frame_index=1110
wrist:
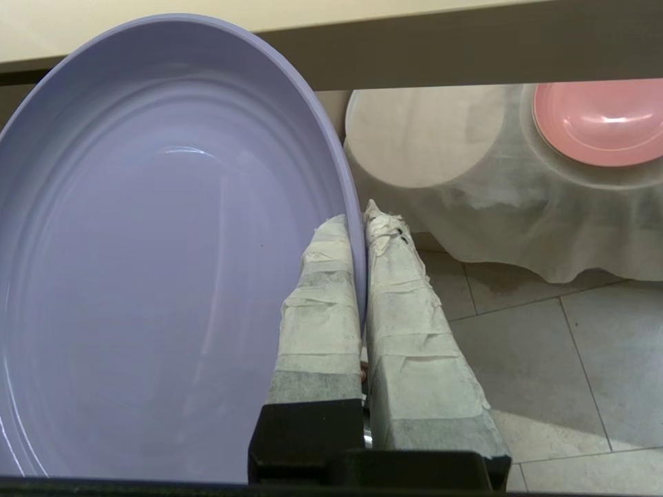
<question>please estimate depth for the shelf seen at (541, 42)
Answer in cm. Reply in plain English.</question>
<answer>That's 25.9 cm.</answer>
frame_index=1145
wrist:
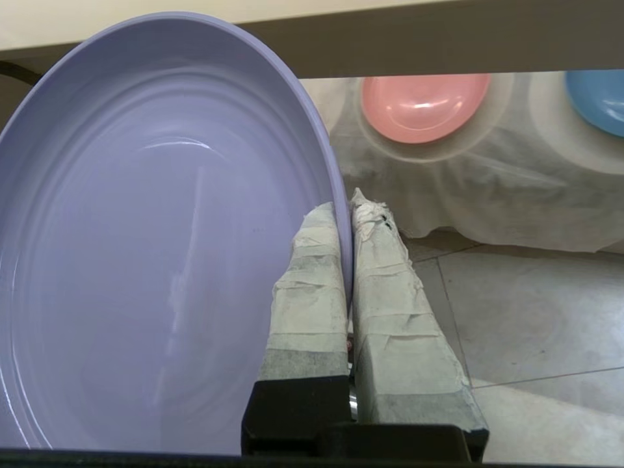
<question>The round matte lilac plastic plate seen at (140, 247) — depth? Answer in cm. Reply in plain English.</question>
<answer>Estimated at 18.1 cm.</answer>
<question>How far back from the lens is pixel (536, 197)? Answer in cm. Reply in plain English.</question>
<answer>63.2 cm, roughly.</answer>
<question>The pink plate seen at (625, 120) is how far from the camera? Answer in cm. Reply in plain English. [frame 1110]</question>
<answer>The pink plate seen at (625, 120) sits about 58.5 cm away.</answer>
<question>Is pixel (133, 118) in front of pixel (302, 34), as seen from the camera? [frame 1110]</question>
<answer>yes</answer>
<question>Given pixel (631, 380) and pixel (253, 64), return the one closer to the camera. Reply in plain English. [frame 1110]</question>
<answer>Pixel (253, 64), it seems.</answer>
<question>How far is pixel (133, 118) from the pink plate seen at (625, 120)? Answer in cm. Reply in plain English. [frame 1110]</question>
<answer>Around 62.4 cm, point to point.</answer>
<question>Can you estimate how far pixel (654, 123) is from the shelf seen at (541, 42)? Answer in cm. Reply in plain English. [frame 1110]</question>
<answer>Looks like 42.3 cm.</answer>
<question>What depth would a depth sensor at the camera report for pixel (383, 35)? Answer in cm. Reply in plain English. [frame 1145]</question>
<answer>Estimated at 27.2 cm.</answer>
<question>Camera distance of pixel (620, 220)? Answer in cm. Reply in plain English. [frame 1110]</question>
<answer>Estimated at 61.4 cm.</answer>
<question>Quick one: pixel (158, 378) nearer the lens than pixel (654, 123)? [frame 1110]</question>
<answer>yes</answer>
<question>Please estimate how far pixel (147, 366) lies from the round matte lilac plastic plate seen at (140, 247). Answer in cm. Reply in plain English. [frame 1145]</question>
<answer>Straight line: 5.0 cm.</answer>
